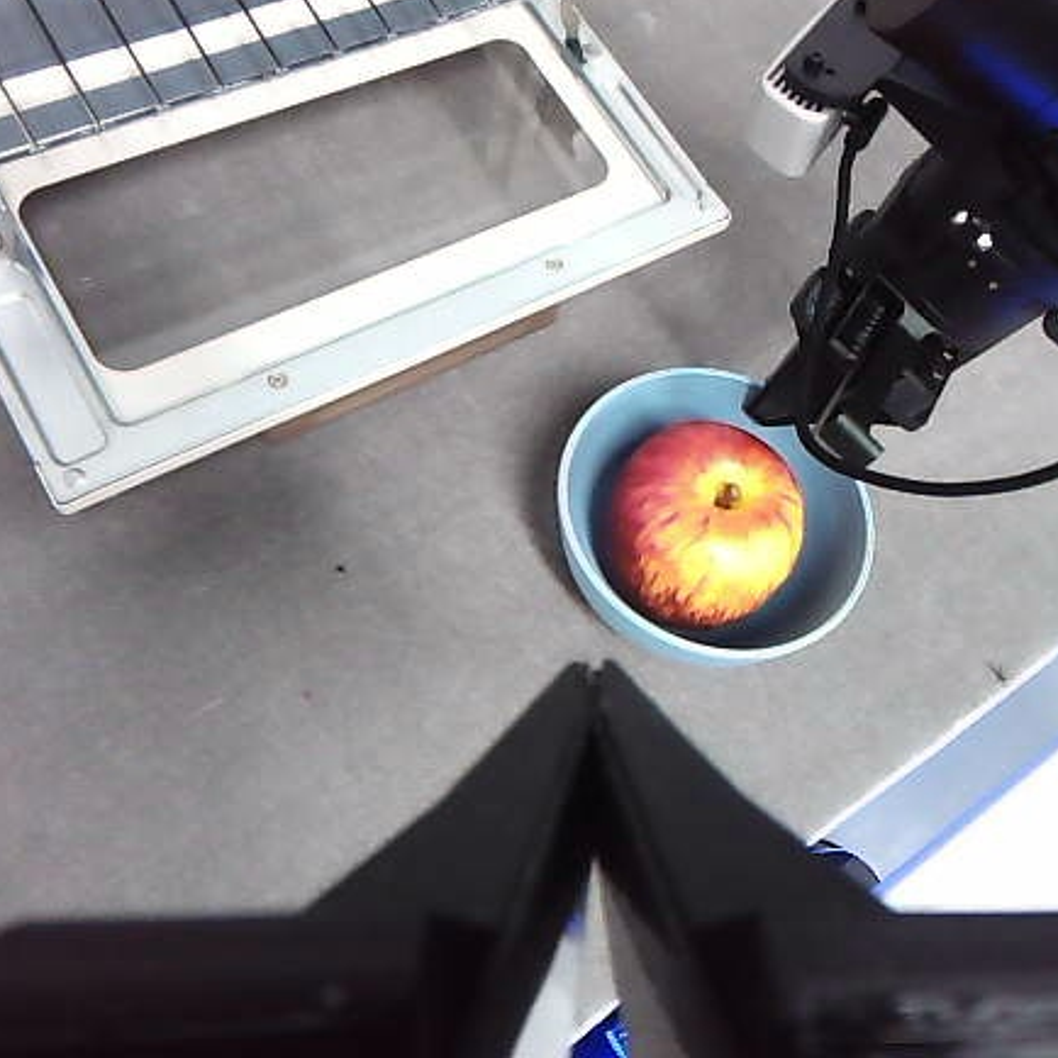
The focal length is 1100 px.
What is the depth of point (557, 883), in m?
0.096
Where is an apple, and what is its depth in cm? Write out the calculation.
Pixel: (705, 527)
Edge pixels: (705, 422), (705, 627)
Size in the image = 627 - 422 = 205 px
Actual size ≈ 7.6 cm
Distance from the camera = focal length * actual size / size in the image = 1100 * 7.6 / 205 = 40.8 cm
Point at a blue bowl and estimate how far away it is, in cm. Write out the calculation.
Pixel: (825, 583)
Edge pixels: (584, 414), (822, 638)
Size in the image = sqrt((822 - 584)^2 + (638 - 414)^2) = 327 px
Actual size ≈ 11.7 cm
Distance from the camera = focal length * actual size / size in the image = 1100 * 11.7 / 327 = 39.4 cm
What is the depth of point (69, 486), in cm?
37.1
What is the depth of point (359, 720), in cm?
40.4
